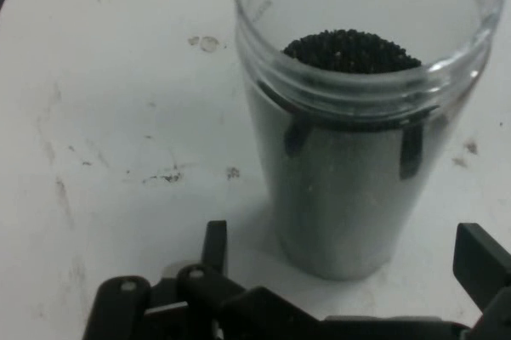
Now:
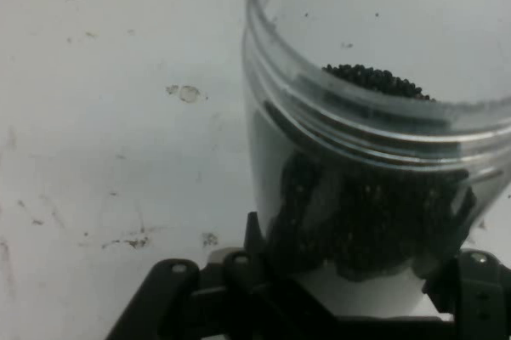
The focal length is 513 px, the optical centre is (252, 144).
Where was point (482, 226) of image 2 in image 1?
[474, 152]
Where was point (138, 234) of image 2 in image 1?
[171, 170]
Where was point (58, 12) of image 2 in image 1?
out of view
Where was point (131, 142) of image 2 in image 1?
[160, 91]
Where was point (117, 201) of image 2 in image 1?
[152, 143]
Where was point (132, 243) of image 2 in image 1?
[167, 178]
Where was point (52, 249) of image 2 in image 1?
[100, 185]
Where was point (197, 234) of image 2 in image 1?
[222, 168]
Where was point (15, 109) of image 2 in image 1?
[57, 65]
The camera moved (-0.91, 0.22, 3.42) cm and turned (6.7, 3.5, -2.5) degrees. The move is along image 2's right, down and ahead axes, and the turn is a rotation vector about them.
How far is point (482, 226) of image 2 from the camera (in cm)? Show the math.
Same point in image 1: (474, 152)
Lens distortion: small
Corrected for the turn = (474, 152) rotated by (-6.7, -3.5, 2.5) degrees = (438, 220)
Disparity in x = 438 - 482 = -44 px
Pixels from centre = 438 - 252 = 186 px
Depth = (focal length * move right - pixels from centre * move ahead) / disparity = (513 * (-0.91) - 186 * 3.42) / (-44) = (-466.83 - 636.12) / (-44) = -1102.95 / (-44) = 25.1 cm
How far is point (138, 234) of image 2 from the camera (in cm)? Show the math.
Same point in image 1: (171, 170)
Lens distortion: small
Corrected for the turn = (171, 170) rotated by (-6.7, -3.5, 2.5) degrees = (135, 227)
Disparity in y = 227 - 234 = -7 px, too small to triangulate
Depth ≈ 25.7 cm
